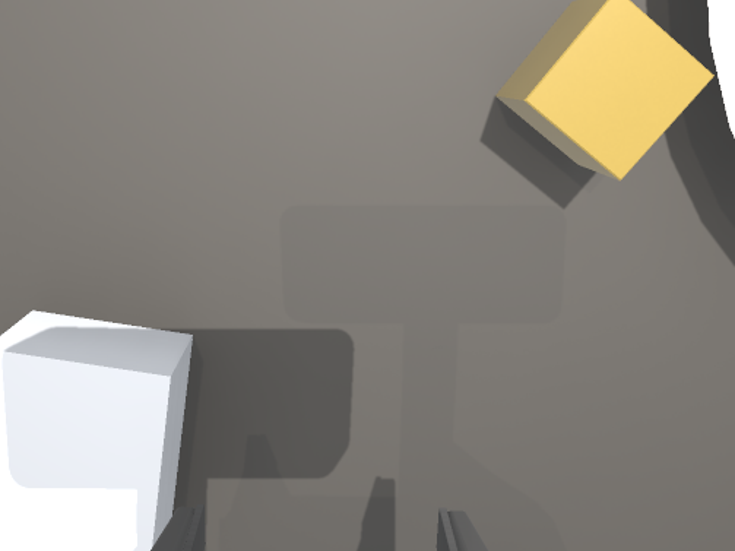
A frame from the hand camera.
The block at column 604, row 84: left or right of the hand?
Confirmed: right.

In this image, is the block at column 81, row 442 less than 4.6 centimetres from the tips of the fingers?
no

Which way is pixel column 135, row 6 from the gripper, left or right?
Left, judging by the image.

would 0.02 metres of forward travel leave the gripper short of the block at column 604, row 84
yes

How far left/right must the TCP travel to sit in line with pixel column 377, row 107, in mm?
I'd say 14 millimetres right.

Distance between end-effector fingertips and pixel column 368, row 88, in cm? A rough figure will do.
The fingertips are 11 centimetres from pixel column 368, row 88.

